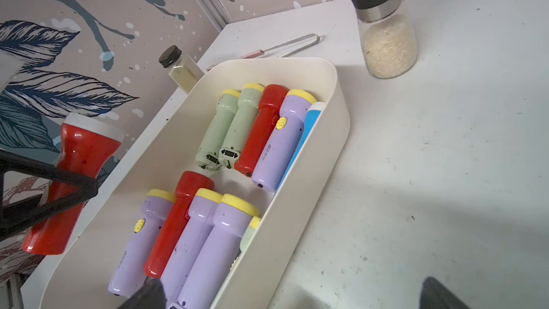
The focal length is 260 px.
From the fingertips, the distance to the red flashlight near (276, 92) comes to 278 millimeters.
